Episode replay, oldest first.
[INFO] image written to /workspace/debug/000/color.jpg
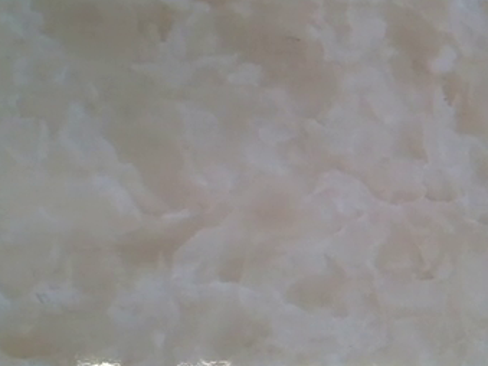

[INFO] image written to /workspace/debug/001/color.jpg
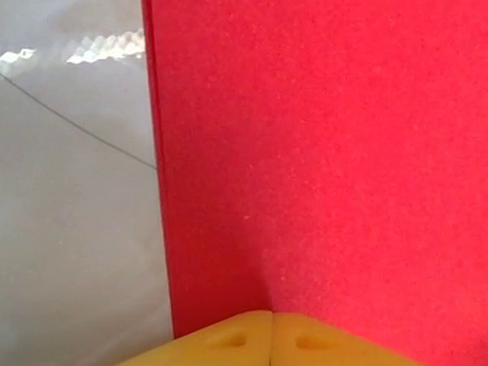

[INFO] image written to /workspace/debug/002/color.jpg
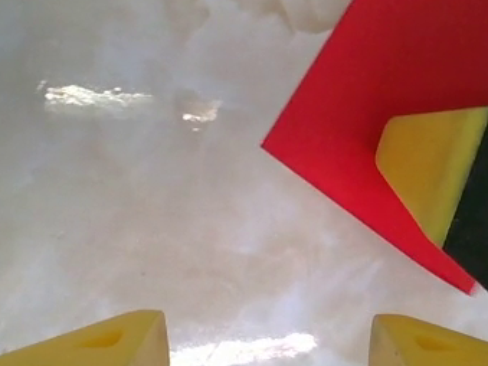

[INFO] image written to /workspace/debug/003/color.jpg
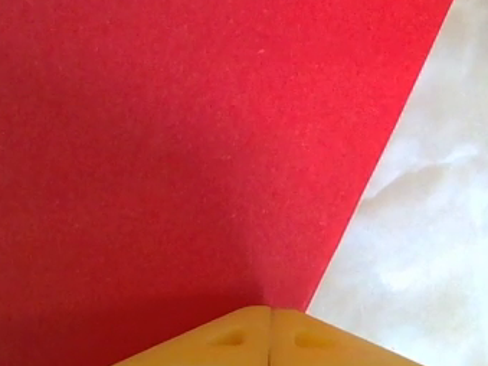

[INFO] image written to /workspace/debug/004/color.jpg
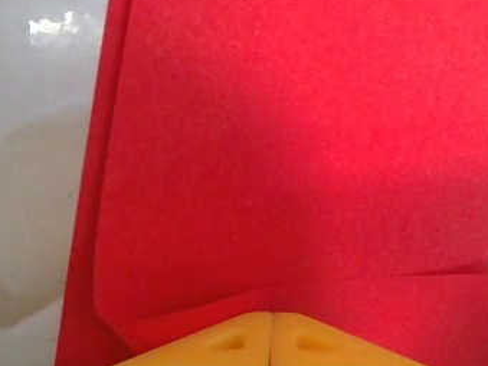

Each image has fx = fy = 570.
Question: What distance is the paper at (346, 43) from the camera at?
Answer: 8.7 cm

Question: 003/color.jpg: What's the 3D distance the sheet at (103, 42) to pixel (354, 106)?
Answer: 4.4 cm

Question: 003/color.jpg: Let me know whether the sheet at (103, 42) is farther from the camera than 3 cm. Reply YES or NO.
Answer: YES

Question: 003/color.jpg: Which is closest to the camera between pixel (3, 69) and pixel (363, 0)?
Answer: pixel (3, 69)

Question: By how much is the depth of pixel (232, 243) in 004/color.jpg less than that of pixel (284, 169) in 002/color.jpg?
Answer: 8.1 cm

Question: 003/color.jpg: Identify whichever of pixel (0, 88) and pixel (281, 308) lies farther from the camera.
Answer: pixel (281, 308)

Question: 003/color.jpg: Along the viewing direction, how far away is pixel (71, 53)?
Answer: 7.4 cm

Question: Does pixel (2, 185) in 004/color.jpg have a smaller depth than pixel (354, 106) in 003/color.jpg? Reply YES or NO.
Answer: YES

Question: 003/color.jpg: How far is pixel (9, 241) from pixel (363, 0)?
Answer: 6.6 cm

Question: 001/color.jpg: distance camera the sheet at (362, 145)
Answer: 9.6 cm

